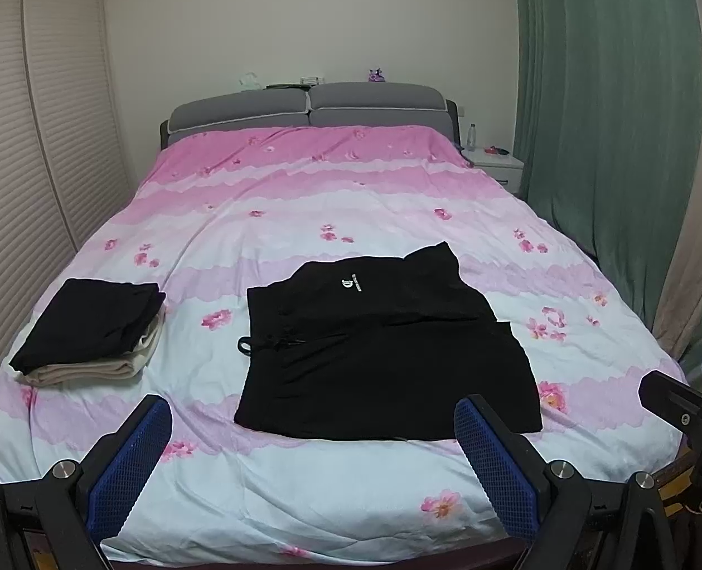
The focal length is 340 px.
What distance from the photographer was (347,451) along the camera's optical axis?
0.458 meters

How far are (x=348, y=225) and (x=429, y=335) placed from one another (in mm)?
445

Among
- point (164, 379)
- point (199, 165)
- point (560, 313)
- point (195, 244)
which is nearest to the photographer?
point (164, 379)

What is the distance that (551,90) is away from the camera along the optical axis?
1635mm

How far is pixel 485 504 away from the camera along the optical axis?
0.386 m

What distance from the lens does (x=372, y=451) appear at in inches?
17.95

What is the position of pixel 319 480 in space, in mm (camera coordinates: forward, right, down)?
(416, -38, 267)

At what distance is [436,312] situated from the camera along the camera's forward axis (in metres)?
0.692

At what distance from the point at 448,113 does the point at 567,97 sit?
0.825 m

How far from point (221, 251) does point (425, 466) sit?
719 millimetres

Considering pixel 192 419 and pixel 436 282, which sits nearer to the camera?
pixel 192 419

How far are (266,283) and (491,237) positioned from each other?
640 mm

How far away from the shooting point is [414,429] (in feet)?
1.612

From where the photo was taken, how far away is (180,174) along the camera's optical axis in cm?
140.6

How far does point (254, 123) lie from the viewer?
6.081ft

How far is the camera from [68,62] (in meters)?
1.171

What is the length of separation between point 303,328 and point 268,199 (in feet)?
2.091

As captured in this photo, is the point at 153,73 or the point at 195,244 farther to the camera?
the point at 153,73

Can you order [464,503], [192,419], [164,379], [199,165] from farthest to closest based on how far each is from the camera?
[199,165] > [164,379] > [192,419] > [464,503]

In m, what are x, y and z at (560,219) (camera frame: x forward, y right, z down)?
(1.830, 1.316, -0.413)

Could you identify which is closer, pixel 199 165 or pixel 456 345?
pixel 456 345

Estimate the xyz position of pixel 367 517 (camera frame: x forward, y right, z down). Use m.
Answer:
(0.371, 0.030, 0.298)

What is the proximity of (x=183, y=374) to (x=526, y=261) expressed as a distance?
0.889 m
